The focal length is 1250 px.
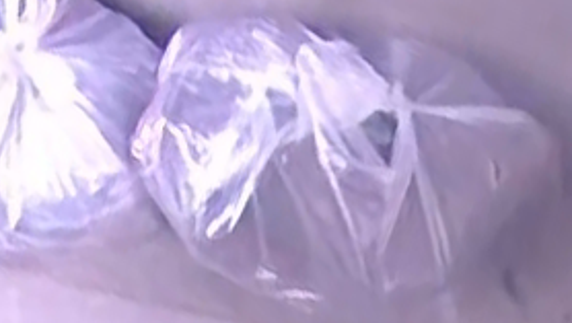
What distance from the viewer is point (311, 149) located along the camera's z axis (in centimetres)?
105.1

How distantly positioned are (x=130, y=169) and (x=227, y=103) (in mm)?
118

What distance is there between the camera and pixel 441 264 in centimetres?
110.9

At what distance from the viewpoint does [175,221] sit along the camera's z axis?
115.3 centimetres

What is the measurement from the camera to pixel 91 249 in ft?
3.887

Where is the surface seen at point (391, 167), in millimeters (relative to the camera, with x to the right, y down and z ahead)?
(92, 5, 1090)

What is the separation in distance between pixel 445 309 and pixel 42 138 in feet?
1.332

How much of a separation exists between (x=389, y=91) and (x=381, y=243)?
137 mm

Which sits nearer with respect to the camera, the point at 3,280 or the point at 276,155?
the point at 276,155

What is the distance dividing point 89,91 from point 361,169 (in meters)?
0.270

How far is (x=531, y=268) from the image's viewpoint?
116.2 cm

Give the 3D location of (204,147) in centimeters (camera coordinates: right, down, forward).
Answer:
(-7.2, -1.3, 110.3)

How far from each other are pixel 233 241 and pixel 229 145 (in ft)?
0.330

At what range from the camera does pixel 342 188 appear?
3.432 ft

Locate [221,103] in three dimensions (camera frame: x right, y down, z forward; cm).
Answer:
(-5.7, -5.1, 110.2)

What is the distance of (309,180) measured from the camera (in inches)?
41.53

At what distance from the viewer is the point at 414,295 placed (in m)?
1.095

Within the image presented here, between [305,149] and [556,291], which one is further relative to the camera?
[556,291]

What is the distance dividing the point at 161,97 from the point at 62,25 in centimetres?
20.6

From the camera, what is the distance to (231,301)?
1.148 metres

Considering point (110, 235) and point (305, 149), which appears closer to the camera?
point (305, 149)
